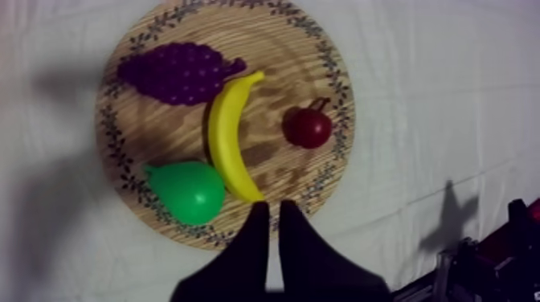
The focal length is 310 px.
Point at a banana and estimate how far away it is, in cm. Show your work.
Pixel: (231, 99)
Opposite edges: (236, 79), (236, 197)
Size in pixels = 197 − 79 = 118 px
Real size ≈ 13.5 cm
Depth = focal length × real size ÷ size in pixels = 310 × 13.5 ÷ 118 = 35.5 cm
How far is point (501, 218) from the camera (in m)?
0.575
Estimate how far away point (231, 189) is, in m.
0.350
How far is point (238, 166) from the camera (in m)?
0.343
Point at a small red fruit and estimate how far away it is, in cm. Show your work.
Pixel: (308, 124)
Opposite edges: (306, 109), (309, 149)
Size in pixels = √((309 − 306)² + (149 − 109)²) = 40 px
Real size ≈ 4.7 cm
Depth = focal length × real size ÷ size in pixels = 310 × 4.7 ÷ 40 = 36.4 cm
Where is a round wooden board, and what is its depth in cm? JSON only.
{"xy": [261, 30], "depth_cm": 36.4}
